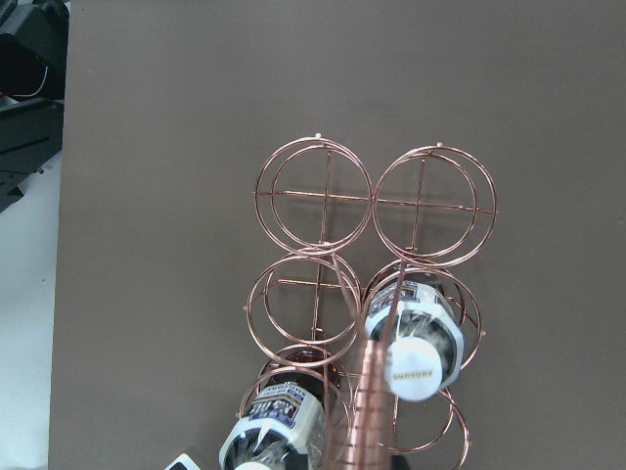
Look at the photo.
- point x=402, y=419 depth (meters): 0.453
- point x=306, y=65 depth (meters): 0.448
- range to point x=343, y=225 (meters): 0.451
